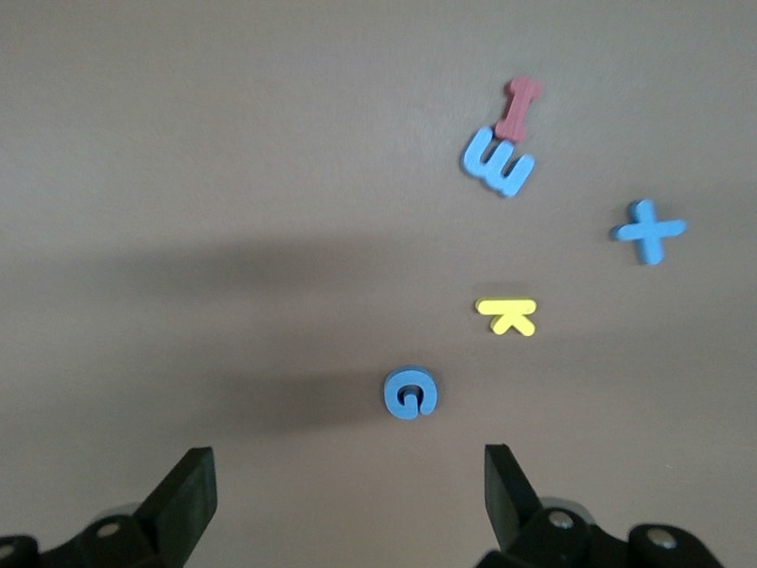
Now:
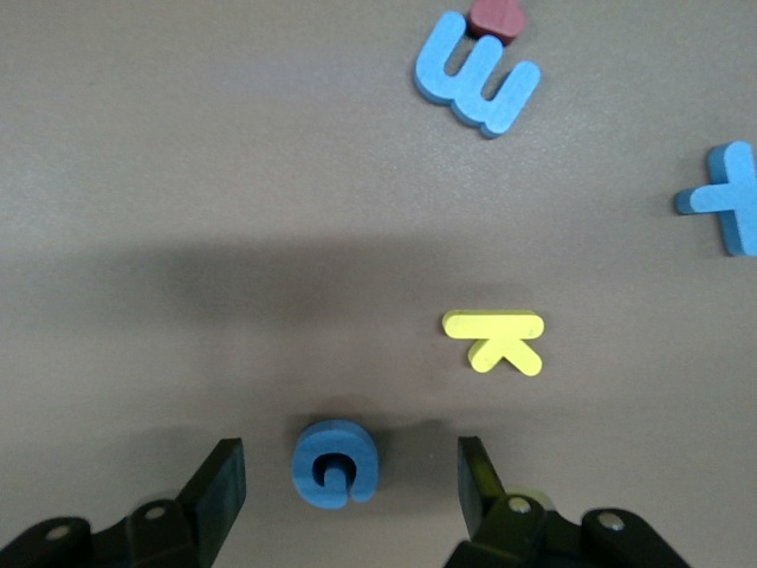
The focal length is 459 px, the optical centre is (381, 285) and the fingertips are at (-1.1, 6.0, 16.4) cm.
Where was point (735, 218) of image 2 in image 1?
[644, 243]
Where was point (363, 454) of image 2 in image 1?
[427, 384]
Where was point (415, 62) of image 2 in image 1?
[463, 155]
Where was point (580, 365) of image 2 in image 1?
[557, 329]
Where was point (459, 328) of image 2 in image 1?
[485, 308]
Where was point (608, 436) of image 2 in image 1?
[574, 372]
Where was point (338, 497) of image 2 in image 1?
[413, 412]
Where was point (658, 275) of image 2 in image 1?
[601, 276]
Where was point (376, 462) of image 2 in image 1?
[436, 389]
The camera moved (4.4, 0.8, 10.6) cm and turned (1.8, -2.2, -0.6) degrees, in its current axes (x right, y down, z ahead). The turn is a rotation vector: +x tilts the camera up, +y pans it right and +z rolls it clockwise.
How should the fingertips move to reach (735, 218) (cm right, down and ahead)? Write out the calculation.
In image 1: (644, 243)
Lens distortion: small
With the camera's turn undone = (644, 243) rotated by (-1.8, 2.2, 0.6) degrees = (668, 260)
Parallax in x = 668 - 735 = -67 px
Pixels from centre = 668 - 381 = 287 px
Depth = (focal length * move right - pixels from centre * move ahead) / parallax = (459 * 4.4 - 287 * 10.6) / (-67) = (2019.6 - 3042.2) / (-67) = -1022.6 / (-67) = 15.3 cm
Right of the camera ≈ 12.0 cm
Down from the camera ≈ -2.3 cm
Offset = (right, down, depth) - fingertips = (12.0, -2.3, 15.3) - (-1.1, 6.0, 16.4) = (13.1, -8.3, -1.1) cm
Is that point where the fingertips would close? no
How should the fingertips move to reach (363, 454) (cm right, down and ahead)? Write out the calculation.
In image 1: (427, 384)
Lens distortion: small
With the camera's turn undone = (427, 384) rotated by (-1.8, 2.2, 0.6) degrees = (444, 400)
Parallax in x = 444 - 363 = 81 px
Pixels from centre = 444 - 381 = 63 px
Depth = (focal length * move right - pixels from centre * move ahead) / parallax = (459 * 4.4 - 63 * 10.6) / 81 = (2019.6 - 667.8) / 81 = 1351.8 / 81 = 16.7 cm
Right of the camera = (x - centre x) * depth / focal length = (363 - 381) * 16.7 / 459 = -0.7 cm
Down from the camera = (y - centre y) * depth / focal length = (454 - 285) * 16.7 / 459 = 6.1 cm
Offset = (right, down, depth) - fingertips = (-0.7, 6.1, 16.7) - (-1.1, 6.0, 16.4) = (0.4, 0.1, 0.3) cm
Is that point where the fingertips would close? yes
